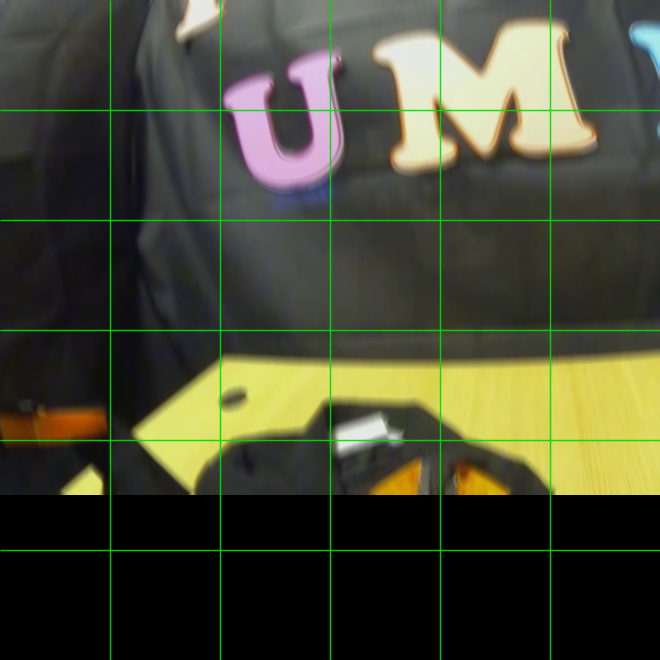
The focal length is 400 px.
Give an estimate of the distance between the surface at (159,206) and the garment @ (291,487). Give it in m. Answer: About 0.882m
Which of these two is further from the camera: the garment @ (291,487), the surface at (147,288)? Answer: The surface at (147,288)
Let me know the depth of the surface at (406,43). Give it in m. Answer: About 0.669m
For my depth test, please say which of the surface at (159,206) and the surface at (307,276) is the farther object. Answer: The surface at (159,206)
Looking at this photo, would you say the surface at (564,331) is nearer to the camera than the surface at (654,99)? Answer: No
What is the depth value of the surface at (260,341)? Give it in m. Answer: About 0.970m
